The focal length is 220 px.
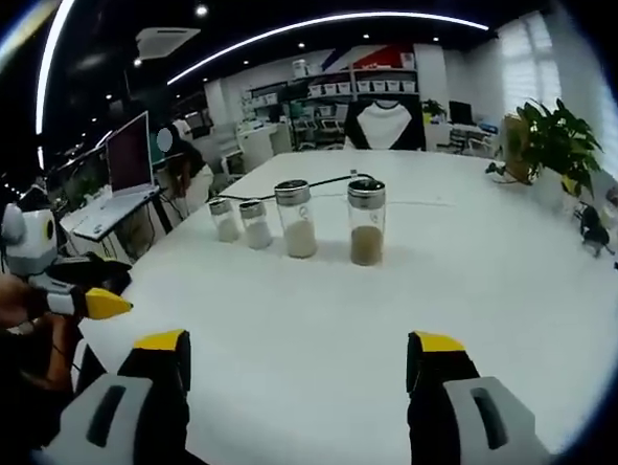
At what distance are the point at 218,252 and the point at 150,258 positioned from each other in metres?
0.208

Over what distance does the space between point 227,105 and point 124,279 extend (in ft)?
19.422

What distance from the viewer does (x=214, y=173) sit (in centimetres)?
215.6

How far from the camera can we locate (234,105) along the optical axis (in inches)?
193.59

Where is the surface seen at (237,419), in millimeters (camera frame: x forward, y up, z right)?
(156, -193, -70)

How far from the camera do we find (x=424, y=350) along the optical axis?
81mm

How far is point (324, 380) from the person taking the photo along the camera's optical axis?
0.635 ft

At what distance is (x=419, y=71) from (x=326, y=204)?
15.741ft

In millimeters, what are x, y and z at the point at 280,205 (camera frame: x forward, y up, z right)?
(337, 41, -44)

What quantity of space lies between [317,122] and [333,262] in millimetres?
4519

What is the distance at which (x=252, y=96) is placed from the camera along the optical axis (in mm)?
4721

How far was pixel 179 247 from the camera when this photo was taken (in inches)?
18.30

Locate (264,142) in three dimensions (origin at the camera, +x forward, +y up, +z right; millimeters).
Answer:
(3299, 1451, -714)

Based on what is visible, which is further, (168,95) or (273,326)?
(168,95)

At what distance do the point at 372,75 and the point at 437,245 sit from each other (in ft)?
15.945

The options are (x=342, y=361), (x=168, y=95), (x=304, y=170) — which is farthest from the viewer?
(x=168, y=95)

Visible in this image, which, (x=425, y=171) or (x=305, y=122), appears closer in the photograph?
(x=425, y=171)

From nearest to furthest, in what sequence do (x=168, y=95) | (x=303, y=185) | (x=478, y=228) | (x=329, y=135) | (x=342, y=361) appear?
(x=342, y=361), (x=303, y=185), (x=478, y=228), (x=168, y=95), (x=329, y=135)

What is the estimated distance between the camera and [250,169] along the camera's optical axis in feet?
10.863

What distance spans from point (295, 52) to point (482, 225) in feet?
18.229

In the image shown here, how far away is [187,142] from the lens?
1.727 metres

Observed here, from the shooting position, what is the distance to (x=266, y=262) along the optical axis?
380mm

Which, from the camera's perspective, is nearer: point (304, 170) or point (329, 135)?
point (304, 170)
